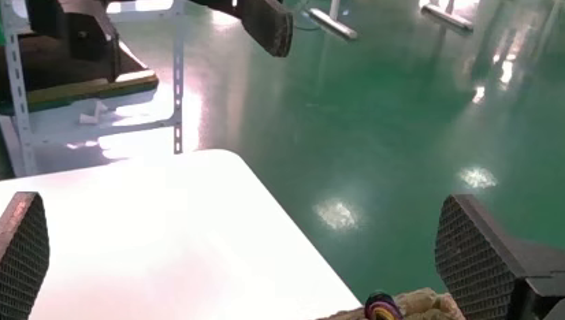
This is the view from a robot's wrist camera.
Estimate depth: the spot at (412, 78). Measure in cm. 321.1 centimetres
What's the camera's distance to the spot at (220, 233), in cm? 95.5 centimetres
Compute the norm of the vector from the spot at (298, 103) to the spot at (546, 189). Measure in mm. 1090 millimetres
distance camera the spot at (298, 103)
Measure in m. 2.850 metres
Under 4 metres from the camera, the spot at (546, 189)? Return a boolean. True
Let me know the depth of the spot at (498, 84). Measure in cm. 323.8 centimetres
